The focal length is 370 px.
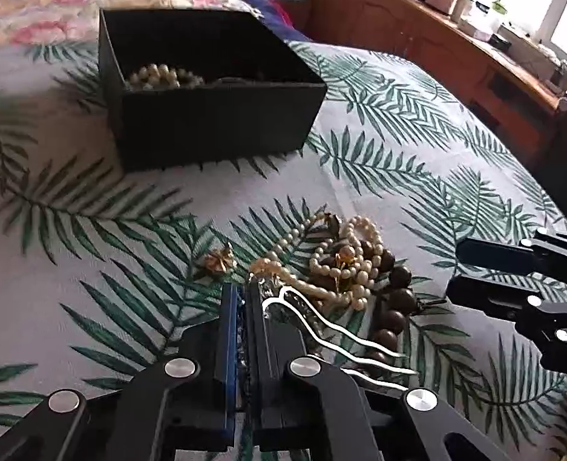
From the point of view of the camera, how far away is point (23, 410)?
10.7 cm

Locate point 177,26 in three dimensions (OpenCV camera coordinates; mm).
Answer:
(-81, -160, 253)

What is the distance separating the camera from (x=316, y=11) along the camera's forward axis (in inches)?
68.48

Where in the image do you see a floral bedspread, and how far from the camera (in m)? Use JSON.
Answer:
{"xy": [29, 13], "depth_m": 0.856}

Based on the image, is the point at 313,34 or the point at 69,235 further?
the point at 313,34

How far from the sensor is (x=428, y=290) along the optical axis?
0.22m

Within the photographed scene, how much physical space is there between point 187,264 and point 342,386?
120 mm

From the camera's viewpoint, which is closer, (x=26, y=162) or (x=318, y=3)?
(x=26, y=162)

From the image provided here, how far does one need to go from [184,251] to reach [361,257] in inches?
3.69

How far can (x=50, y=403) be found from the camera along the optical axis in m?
0.06

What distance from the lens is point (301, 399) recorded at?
0.07 m

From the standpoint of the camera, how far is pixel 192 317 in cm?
16.1

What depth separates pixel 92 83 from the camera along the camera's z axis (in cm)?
24.5

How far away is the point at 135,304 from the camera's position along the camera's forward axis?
15.5 centimetres

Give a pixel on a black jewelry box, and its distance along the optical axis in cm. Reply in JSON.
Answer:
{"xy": [212, 92], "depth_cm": 18.3}

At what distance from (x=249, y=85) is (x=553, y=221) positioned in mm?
360

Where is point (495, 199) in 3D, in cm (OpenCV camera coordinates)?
(20.5, -2.6, 31.7)

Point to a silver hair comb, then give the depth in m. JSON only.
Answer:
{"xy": [331, 328], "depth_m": 0.176}

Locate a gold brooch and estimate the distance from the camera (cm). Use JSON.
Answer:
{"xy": [218, 258], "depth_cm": 18.0}

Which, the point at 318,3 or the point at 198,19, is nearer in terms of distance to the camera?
the point at 198,19

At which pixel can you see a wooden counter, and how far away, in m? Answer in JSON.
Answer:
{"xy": [452, 44], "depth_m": 1.213}

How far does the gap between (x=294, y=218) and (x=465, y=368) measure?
0.14m
